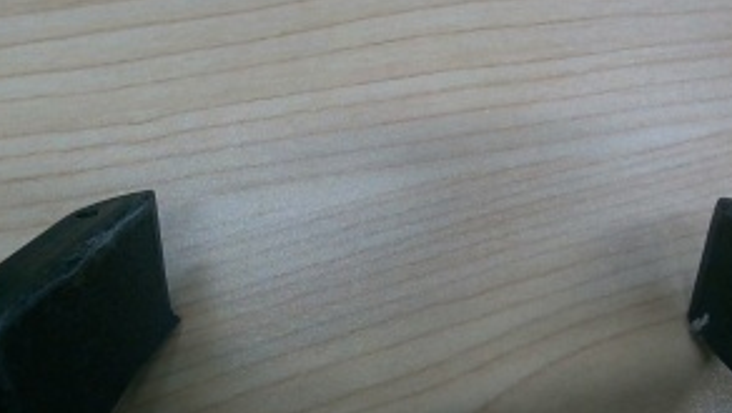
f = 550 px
### does point (650, 56) sit closer to the lens than point (422, 321) does
Options: Yes | No
No

### Please tell me the depth of point (234, 96) as seen from the camera.
Options: 120 millimeters | 54 millimeters
120 millimeters

### Straight-line distance, point (164, 18) to point (179, 396)?
Options: 85 millimeters | 134 millimeters
85 millimeters

### Distance from camera to point (542, 341): does it exceed 200 millimeters?
Options: Yes | No
No

